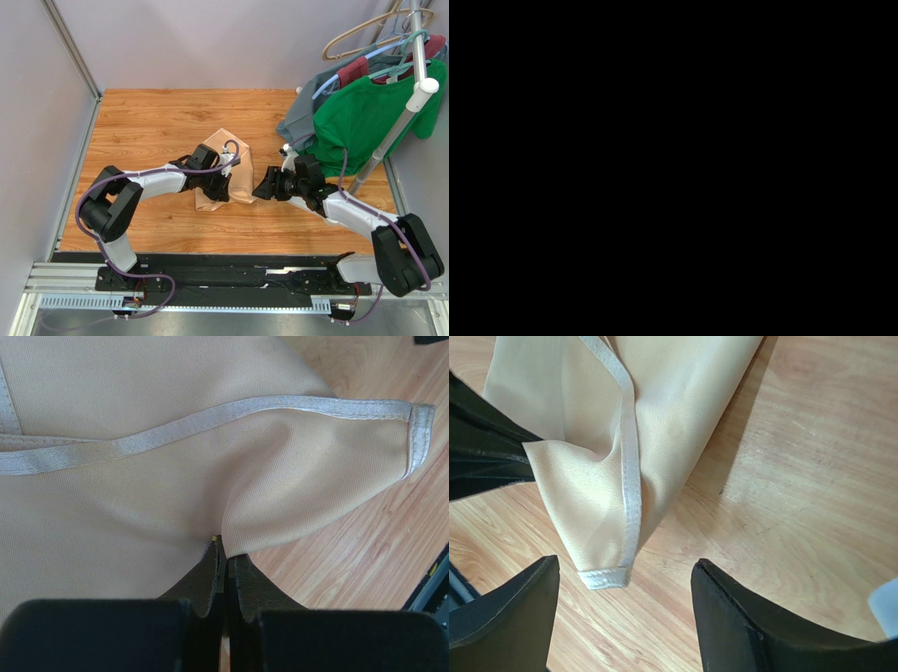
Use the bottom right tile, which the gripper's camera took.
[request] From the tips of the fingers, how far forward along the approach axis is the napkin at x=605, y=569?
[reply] 0.8 cm
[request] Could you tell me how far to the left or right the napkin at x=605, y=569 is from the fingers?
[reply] 0.7 cm left
